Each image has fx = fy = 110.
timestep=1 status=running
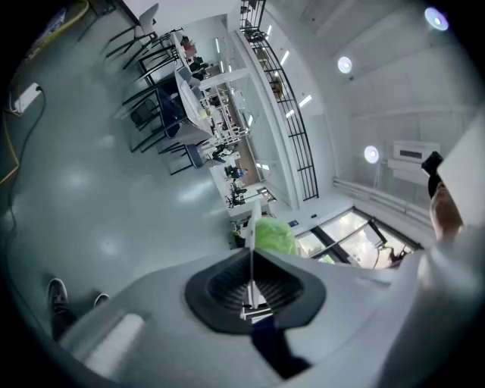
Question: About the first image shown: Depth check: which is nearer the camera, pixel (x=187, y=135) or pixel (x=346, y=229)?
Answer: pixel (x=187, y=135)

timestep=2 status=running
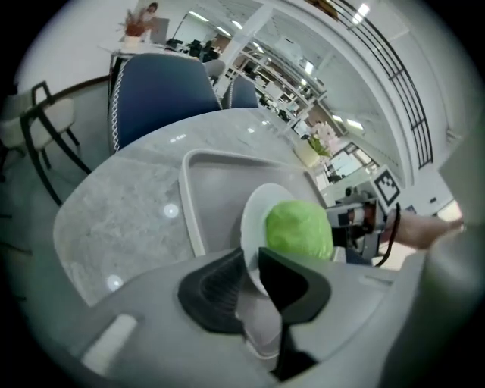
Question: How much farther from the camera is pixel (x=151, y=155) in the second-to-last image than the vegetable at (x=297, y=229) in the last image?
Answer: 1.12 metres

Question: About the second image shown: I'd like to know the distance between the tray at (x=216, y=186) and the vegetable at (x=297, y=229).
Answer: 0.11 metres

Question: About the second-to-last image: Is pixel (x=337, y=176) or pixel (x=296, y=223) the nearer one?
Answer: pixel (x=296, y=223)

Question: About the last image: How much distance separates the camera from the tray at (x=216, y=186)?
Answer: 0.15 metres

